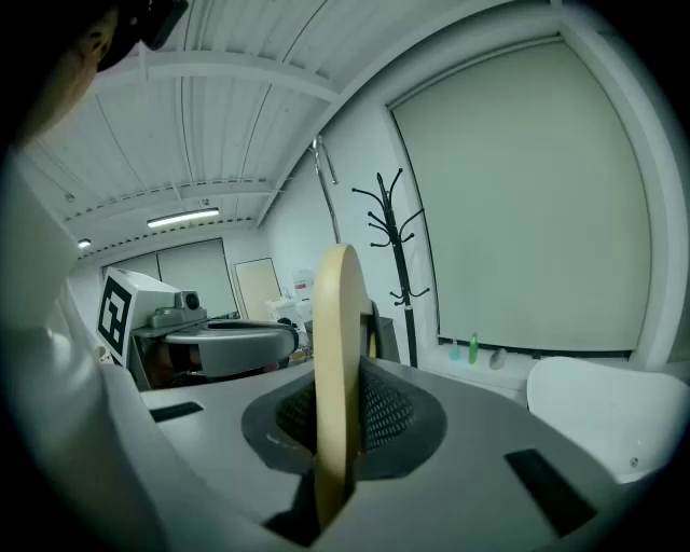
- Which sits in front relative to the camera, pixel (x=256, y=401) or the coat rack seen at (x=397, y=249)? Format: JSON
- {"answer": "pixel (x=256, y=401)"}
